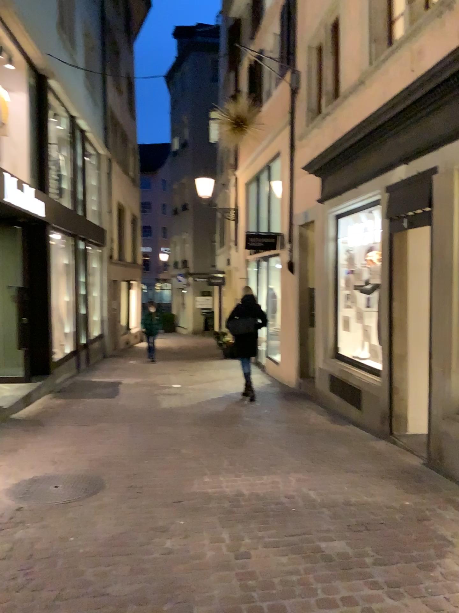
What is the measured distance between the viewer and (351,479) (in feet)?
13.1

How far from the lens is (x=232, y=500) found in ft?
11.9

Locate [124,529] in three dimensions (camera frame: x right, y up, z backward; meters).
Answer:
(-0.65, -1.43, -3.18)

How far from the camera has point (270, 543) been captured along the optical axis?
9.71 ft

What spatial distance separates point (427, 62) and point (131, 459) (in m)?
4.17

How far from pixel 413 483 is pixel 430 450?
17.4 inches

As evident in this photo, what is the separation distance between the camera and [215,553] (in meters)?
2.86

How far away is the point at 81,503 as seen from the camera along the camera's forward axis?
11.8 feet

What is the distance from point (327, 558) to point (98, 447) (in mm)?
2783

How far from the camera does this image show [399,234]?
469cm

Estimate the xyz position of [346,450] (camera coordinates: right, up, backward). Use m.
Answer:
(1.10, -1.39, -4.72)

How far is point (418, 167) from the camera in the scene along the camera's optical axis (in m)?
4.36

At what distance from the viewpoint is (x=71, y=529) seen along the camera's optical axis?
10.4 feet

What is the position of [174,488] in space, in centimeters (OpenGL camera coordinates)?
(-41, -144, -388)

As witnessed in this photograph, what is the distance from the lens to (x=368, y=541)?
2947mm
